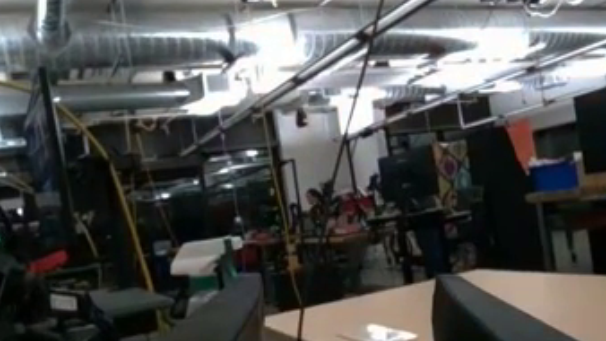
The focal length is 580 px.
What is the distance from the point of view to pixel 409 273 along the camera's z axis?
15.670ft

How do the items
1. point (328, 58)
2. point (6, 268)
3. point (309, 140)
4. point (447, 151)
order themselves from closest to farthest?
point (6, 268) → point (447, 151) → point (328, 58) → point (309, 140)

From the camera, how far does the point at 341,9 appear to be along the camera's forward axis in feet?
17.161

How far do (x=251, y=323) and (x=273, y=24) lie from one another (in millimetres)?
5037

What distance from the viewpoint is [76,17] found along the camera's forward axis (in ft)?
14.212

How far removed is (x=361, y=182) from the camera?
18.419 feet

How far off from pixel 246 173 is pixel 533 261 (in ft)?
9.373

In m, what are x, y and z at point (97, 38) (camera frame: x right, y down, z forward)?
(-1.545, -0.986, 4.380)

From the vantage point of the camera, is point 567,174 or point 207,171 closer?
point 567,174

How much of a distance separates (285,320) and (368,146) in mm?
4477

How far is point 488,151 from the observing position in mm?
4212

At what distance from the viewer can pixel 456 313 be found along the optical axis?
3.72 inches

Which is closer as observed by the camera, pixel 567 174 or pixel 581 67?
pixel 567 174

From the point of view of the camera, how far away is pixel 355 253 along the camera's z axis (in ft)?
16.594

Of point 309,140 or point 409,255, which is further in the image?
point 309,140

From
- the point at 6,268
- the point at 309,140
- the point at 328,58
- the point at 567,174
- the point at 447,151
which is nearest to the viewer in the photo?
the point at 6,268

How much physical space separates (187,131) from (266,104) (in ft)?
2.678

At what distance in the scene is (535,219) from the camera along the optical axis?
3.940 m

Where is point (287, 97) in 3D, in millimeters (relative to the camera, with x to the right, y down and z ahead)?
(-159, -721, 5893)

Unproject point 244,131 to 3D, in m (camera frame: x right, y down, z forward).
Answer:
(-0.583, -0.376, 5.794)

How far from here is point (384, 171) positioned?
484.8 centimetres

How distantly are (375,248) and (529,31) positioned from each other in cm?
261.7

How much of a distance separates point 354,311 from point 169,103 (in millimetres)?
4327
